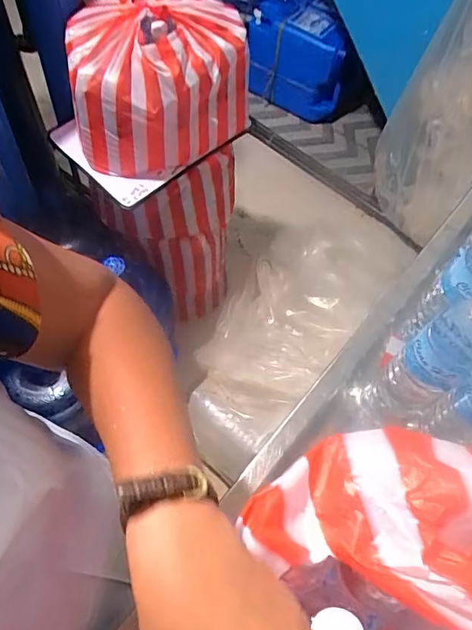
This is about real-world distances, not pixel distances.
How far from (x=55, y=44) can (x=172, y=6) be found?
0.837 ft

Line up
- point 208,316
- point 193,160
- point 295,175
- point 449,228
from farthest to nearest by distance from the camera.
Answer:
point 295,175
point 208,316
point 193,160
point 449,228

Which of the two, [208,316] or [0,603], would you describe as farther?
[208,316]

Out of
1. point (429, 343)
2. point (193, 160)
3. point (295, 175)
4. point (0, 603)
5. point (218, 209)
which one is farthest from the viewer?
point (295, 175)

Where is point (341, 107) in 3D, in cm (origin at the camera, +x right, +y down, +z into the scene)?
(46.5, -90.7, 228.6)

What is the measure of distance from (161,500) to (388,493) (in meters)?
0.139

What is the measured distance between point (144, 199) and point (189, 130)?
17.2 centimetres

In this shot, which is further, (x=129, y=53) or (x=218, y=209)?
(x=218, y=209)

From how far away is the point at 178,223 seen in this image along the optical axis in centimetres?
126.1

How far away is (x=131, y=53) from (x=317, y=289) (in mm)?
641

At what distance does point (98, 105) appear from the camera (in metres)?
0.984

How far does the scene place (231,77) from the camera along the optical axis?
1122 millimetres

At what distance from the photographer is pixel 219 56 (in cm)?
107.9

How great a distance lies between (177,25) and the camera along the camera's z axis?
104.4 cm

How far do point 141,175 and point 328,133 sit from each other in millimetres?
1433

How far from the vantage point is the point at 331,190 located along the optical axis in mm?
2144

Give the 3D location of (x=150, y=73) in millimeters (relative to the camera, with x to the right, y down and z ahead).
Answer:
(-162, -450, 965)

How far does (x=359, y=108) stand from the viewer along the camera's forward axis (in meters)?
2.252

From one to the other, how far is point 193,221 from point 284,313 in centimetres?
33.8

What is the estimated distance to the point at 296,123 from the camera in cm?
231.2

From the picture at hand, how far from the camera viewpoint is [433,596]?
253 millimetres

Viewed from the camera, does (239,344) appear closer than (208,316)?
Yes

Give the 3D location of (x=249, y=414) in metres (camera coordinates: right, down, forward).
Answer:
(0.032, 0.237, 1.122)
